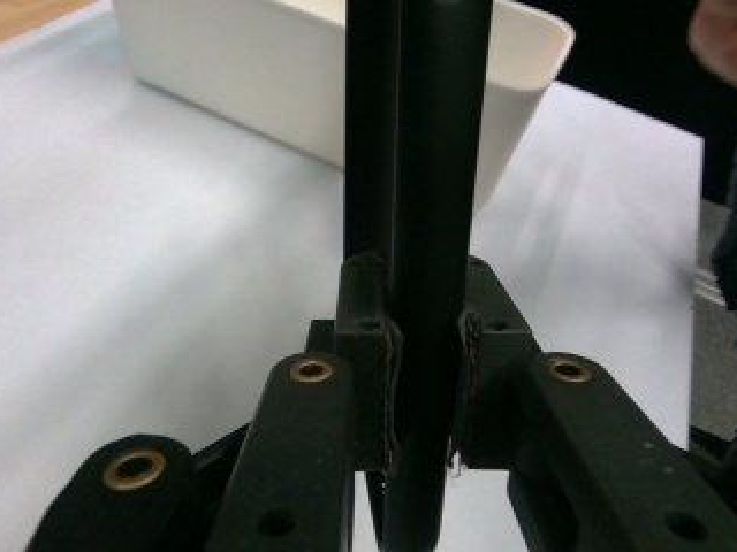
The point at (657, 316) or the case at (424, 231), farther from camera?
The point at (657, 316), by depth.
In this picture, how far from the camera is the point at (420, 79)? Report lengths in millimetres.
That's 67 millimetres.
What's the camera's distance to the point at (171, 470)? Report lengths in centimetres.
Maybe 5.7 centimetres.
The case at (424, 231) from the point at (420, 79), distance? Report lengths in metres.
0.021 metres or so.
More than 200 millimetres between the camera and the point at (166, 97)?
Yes.
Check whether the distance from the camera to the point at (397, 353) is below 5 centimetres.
No.
